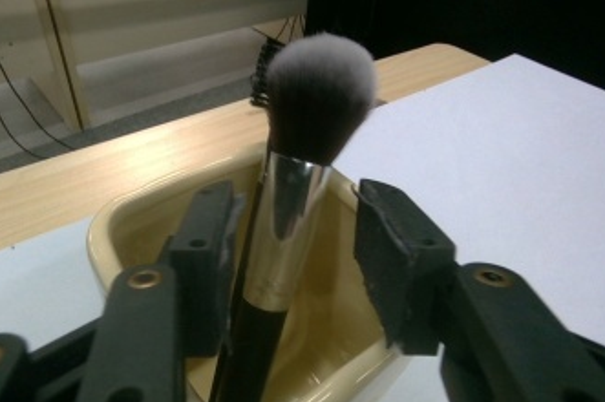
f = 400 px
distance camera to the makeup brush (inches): 4.4
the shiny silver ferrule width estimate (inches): 0.6
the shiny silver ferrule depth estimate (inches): 3.9
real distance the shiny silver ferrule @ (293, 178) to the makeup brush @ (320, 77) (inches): 1.3
